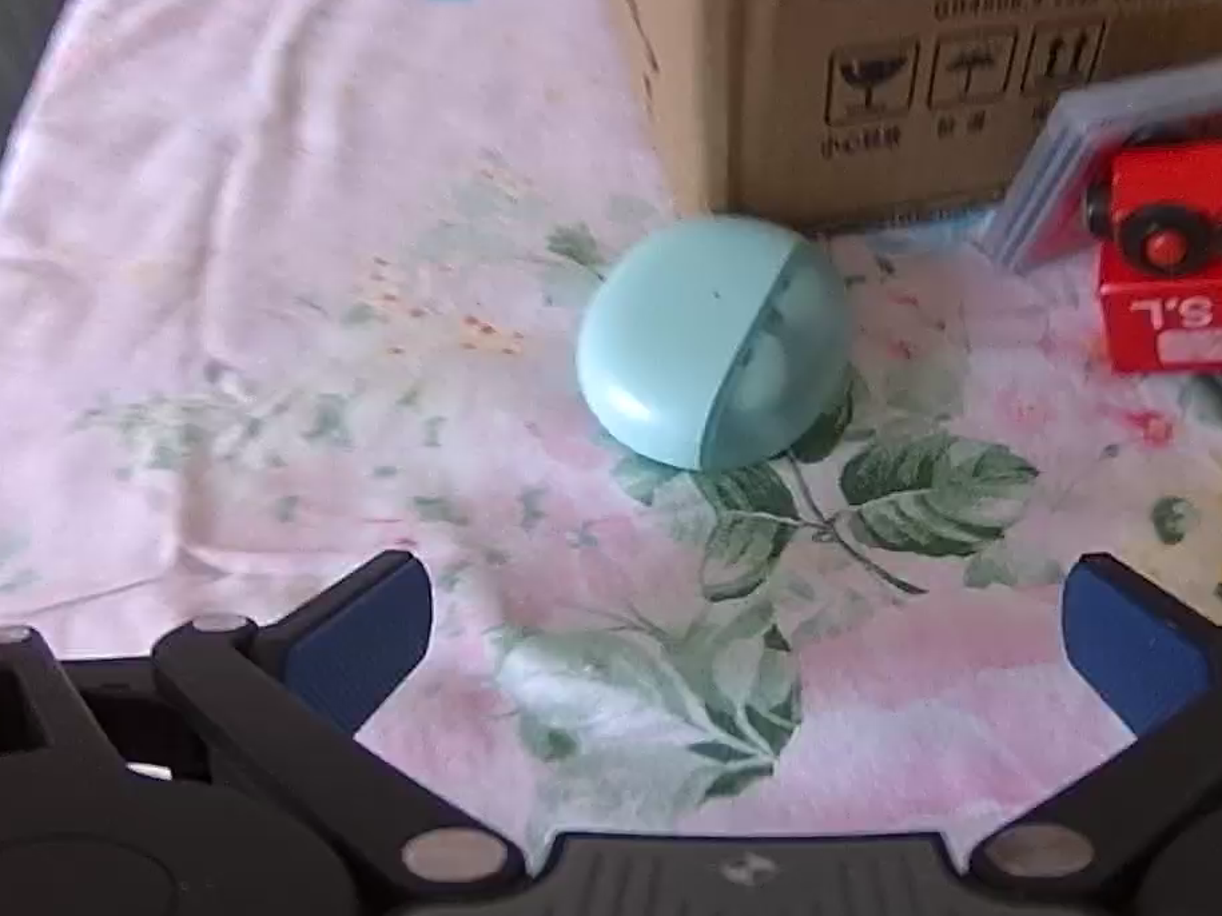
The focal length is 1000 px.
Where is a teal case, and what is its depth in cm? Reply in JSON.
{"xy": [713, 359], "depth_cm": 18.2}
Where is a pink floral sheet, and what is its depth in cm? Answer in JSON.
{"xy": [293, 233], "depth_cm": 22.9}
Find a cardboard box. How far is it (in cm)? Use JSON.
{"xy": [1094, 32], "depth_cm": 21.0}
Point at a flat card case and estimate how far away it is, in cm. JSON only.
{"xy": [1085, 147], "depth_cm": 18.8}
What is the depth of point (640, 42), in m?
0.24
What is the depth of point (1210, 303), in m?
0.18
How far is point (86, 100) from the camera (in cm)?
26.4
